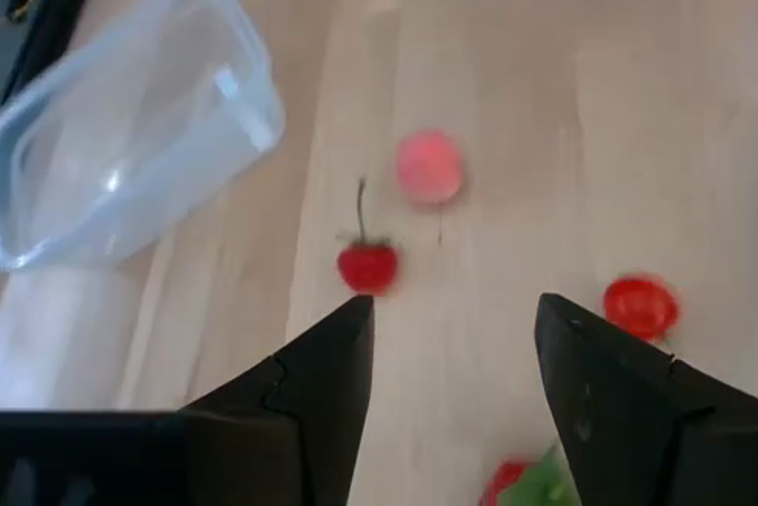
**i'm wondering: would 0.03 metres forward take the fingertips past the red cherry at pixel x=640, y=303? (Y/N)**
N

**Quick one: in the image, is the small strawberry at pixel x=366, y=260 right of the red cherry or left of it?**
Left

